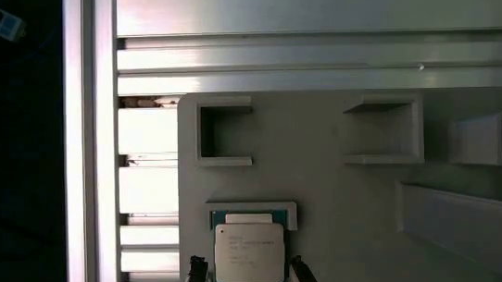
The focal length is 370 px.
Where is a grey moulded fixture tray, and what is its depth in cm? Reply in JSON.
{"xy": [384, 121], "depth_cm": 23.5}
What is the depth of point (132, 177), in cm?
24.8
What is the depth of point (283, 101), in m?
0.238
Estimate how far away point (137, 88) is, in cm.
24.8
